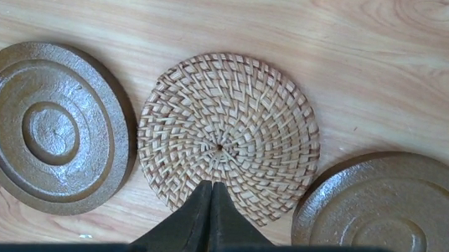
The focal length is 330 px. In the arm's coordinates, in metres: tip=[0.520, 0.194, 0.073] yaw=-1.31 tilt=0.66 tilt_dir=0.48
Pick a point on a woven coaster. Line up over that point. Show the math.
Woven coaster: at (224, 119)
Going straight down, the gripper lands at: (227, 163)
Error right in the picture ≈ -0.002 m
Error up in the picture ≈ 0.026 m
Picture right, in the arm's axes = (cos(yaw), sin(yaw)) = (cos(-1.31), sin(-1.31)) = (0.258, -0.966)
Picture up, in the arm's axes = (-sin(yaw), cos(yaw)) = (0.966, 0.258)
Move = error right * picture right + error up * picture up = -0.002 * (0.258, -0.966) + 0.026 * (0.966, 0.258) = (0.025, 0.009) m
Target = tip + move = (0.520, 0.194) + (0.025, 0.009) = (0.545, 0.203) m
Length of the move = sqrt(0.025^2 + 0.009^2) = 0.027 m
Lined up before the move (within 0.02 m)? 0.027 >= 0.02, so no
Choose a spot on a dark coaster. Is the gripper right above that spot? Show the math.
Dark coaster: at (53, 115)
Going straight down, the gripper lands at: (227, 163)
Error right in the picture ≈ -0.110 m
Error up in the picture ≈ 0.025 m
Picture right, in the arm's axes = (cos(yaw), sin(yaw)) = (cos(-1.31), sin(-1.31)) = (0.258, -0.966)
Picture up, in the arm's axes = (-sin(yaw), cos(yaw)) = (0.966, 0.258)
Move = error right * picture right + error up * picture up = -0.110 * (0.258, -0.966) + 0.025 * (0.966, 0.258) = (-0.004, 0.113) m
Target = tip + move = (0.520, 0.194) + (-0.004, 0.113) = (0.516, 0.307) m
Length of the move = sqrt((-0.004)^2 + 0.113^2) = 0.113 m
Lined up (within 0.02 m)? 0.113 >= 0.02, so no
